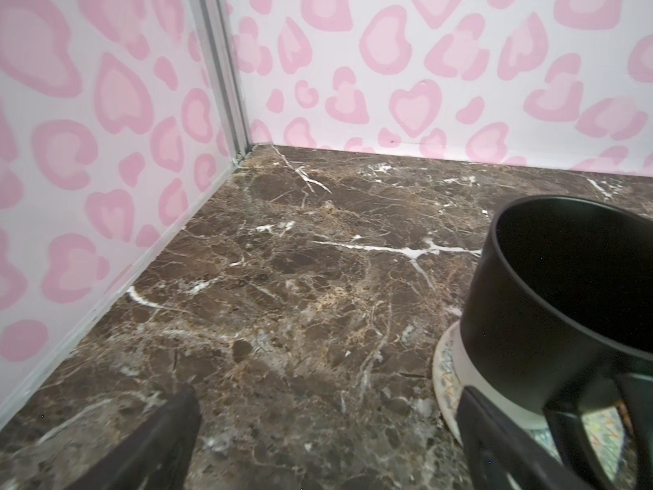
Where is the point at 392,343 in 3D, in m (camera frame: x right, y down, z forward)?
(0.050, 0.070, 0.209)

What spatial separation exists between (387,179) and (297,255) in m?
0.17

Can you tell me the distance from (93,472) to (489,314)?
0.15 m

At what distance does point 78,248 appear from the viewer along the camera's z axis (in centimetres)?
27.4

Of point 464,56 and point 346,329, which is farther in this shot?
point 464,56

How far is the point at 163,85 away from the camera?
34.6 centimetres

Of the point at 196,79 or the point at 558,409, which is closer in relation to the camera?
the point at 558,409

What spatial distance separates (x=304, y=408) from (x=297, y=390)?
0.01m

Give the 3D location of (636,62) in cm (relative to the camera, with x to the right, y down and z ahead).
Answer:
(36.7, -20.2, 32.5)

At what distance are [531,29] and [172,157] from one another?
0.48 meters

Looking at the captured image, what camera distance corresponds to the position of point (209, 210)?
335 mm

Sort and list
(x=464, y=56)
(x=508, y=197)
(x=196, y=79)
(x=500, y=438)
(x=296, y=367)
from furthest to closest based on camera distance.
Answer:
(x=196, y=79) > (x=464, y=56) > (x=508, y=197) > (x=296, y=367) > (x=500, y=438)

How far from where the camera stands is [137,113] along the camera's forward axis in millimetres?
318

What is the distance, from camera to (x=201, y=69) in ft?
1.32

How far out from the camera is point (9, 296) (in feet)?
0.74

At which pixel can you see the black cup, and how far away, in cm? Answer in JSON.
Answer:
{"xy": [580, 297], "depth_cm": 16.0}

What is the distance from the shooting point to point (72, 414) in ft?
0.59

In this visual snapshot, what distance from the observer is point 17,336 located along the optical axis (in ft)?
0.77
